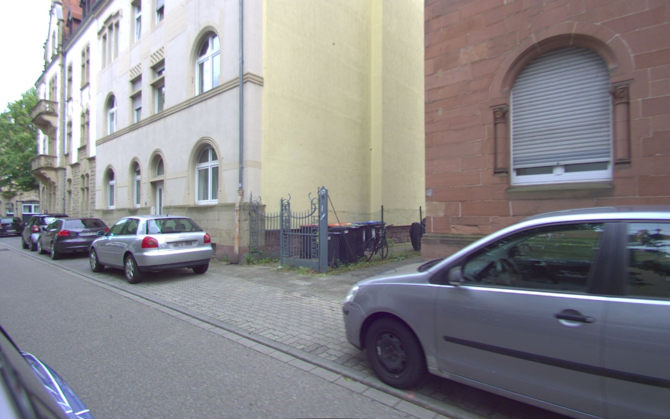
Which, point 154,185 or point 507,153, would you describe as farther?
point 154,185

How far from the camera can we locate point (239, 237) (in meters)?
10.0

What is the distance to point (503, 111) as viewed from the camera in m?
5.60

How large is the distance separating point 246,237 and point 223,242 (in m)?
1.24

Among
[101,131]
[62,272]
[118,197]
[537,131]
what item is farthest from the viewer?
[101,131]

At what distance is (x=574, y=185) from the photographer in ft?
16.3

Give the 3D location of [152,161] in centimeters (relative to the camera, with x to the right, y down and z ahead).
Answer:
(-737, -190, 1447)

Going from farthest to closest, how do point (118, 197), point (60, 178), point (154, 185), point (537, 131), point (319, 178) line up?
point (60, 178) > point (118, 197) > point (154, 185) > point (319, 178) > point (537, 131)

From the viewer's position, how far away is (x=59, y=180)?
77.8 ft

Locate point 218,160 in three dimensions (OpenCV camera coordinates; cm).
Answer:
(-368, -152, 1150)

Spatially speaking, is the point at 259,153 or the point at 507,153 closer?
the point at 507,153

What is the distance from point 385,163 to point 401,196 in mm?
1802

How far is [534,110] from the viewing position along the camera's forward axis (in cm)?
550

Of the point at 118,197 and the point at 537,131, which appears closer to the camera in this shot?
the point at 537,131

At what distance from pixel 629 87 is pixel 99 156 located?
2176cm

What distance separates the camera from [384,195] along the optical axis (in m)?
14.2

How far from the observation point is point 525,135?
18.2ft

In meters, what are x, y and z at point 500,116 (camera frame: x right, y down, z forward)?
(2.76, -1.45, 5.63)

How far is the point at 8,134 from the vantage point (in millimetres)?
34467

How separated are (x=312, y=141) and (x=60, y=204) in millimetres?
21080

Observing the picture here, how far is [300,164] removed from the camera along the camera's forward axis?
11383 millimetres

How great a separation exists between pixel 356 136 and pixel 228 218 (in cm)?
605

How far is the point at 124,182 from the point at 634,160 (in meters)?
18.0
